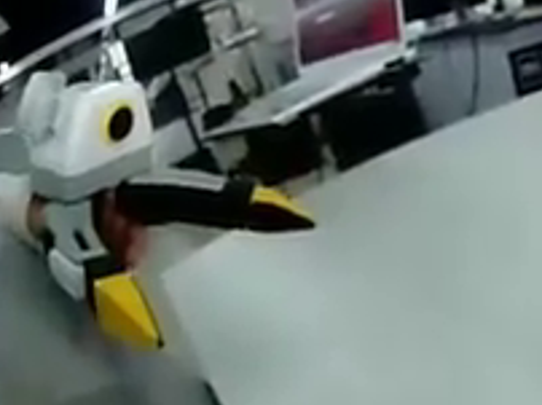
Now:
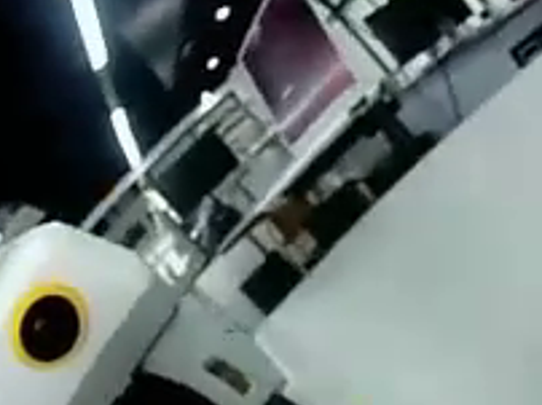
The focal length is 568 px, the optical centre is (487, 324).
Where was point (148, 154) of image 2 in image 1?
[124, 7]
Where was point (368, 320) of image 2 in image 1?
[387, 264]
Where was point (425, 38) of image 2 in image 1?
[435, 7]
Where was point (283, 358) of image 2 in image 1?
[278, 265]
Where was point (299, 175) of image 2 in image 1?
[317, 102]
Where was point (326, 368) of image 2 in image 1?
[339, 291]
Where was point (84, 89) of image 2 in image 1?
out of view
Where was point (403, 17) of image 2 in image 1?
out of view
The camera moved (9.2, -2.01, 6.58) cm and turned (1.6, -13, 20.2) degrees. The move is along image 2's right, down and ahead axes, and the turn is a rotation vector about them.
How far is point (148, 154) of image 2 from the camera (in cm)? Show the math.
In image 1: (124, 7)
Lens distortion: too large to triangulate
Estimated depth ≈ 454.6 cm
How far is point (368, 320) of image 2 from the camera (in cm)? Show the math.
In image 1: (387, 264)
Lens distortion: small
Without the rotation = (387, 264) rotated by (-1.6, 13, -20.2) degrees = (503, 296)
Shift in x = 503 − 368 = 135 px
Pixels from centre = 503 − 487 = 16 px
Depth = (focal length × move right − pixels from centre × move ahead) / shift = (568 × 9.2 − 16 × 6.58) / 135 = (5225.6 − 105.28) / 135 = 5120.32 / 135 = 37.9 cm
